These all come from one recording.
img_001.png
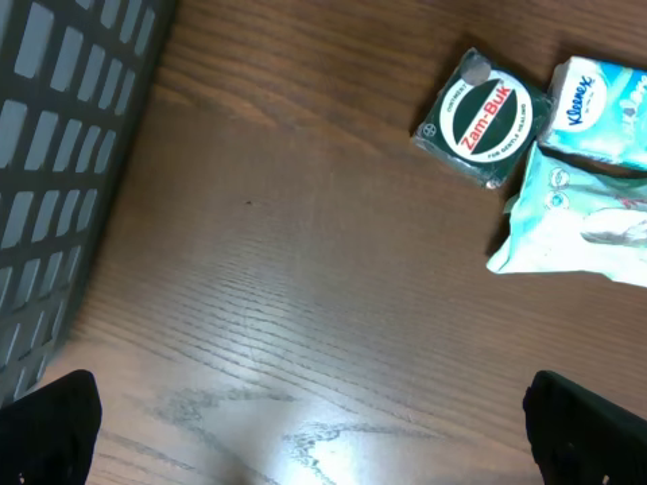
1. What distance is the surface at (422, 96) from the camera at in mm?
294 millimetres
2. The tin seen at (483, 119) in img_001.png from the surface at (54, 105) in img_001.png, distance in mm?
232 millimetres
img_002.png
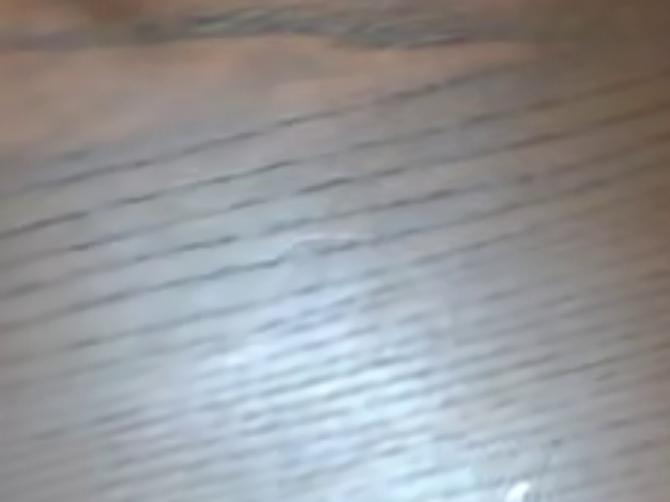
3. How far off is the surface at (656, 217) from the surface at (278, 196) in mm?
67 millimetres
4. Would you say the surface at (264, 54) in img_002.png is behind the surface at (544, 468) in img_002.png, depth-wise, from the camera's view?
no
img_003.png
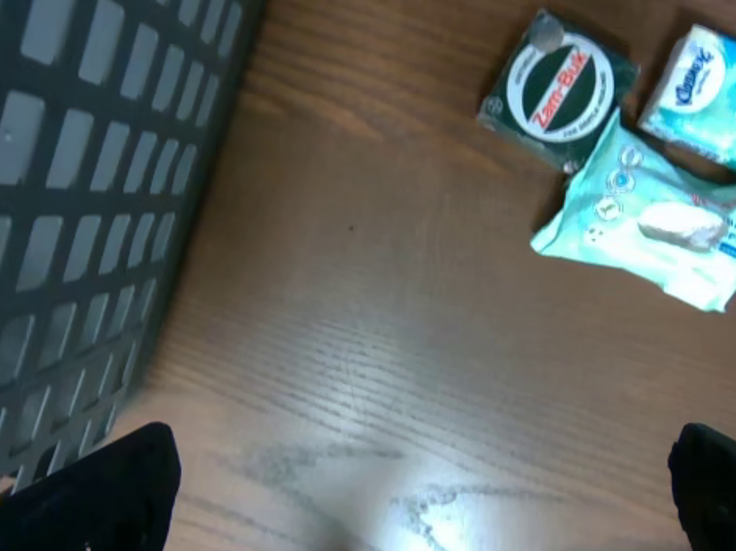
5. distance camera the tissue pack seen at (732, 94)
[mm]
240 millimetres
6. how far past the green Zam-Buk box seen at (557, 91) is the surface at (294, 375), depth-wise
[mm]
62 millimetres
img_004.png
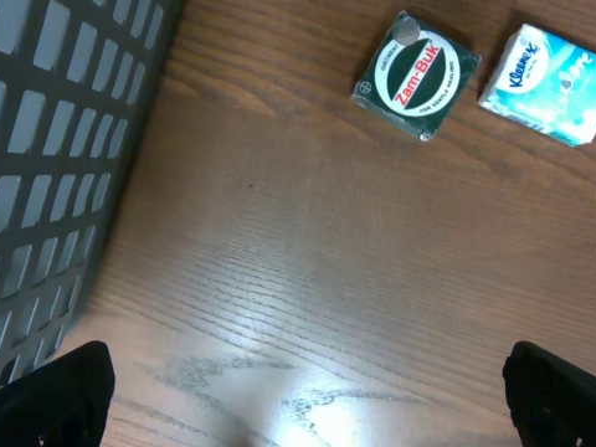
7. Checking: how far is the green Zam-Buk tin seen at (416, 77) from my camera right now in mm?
263 millimetres
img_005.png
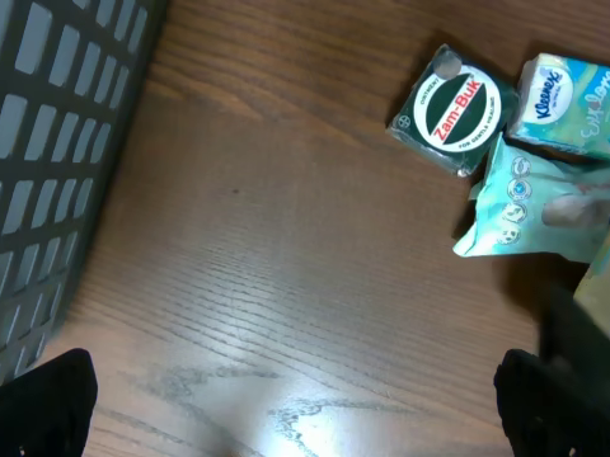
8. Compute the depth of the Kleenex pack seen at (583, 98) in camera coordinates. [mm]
263 millimetres
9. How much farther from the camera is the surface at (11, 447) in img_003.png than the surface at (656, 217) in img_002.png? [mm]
38 millimetres
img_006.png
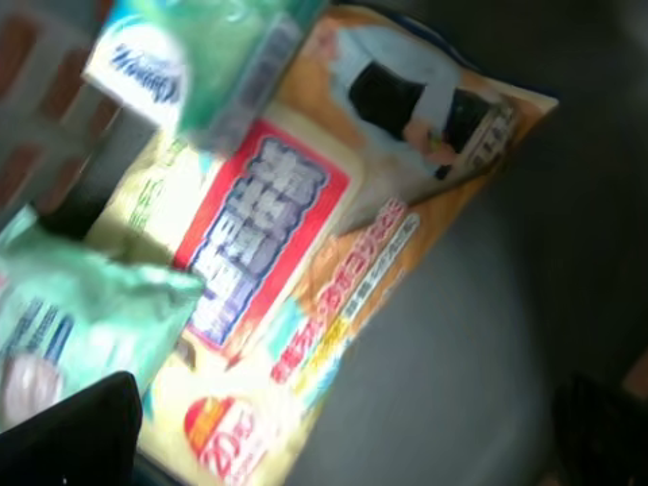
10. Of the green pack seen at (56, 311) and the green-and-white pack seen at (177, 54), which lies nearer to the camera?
the green-and-white pack
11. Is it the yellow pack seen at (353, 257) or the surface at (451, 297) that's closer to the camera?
the yellow pack seen at (353, 257)
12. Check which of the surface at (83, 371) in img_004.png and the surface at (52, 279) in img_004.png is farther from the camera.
the surface at (52, 279) in img_004.png
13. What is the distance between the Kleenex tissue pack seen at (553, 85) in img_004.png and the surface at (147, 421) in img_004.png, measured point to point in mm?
390 millimetres
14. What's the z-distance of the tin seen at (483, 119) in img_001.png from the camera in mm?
272 millimetres
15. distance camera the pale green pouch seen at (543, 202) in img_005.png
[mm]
267 millimetres
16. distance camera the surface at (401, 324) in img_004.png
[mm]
307 millimetres
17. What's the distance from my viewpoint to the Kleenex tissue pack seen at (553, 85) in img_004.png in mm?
255 millimetres
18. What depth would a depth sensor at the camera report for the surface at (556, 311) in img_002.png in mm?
173 millimetres
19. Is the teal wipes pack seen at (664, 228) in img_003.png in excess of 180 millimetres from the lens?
yes
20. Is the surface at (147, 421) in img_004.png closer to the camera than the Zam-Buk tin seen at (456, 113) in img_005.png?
no
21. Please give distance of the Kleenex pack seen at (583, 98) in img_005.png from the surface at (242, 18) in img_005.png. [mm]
233 millimetres
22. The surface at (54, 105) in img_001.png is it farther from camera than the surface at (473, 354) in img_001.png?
no
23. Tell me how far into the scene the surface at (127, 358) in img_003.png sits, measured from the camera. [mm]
281 millimetres
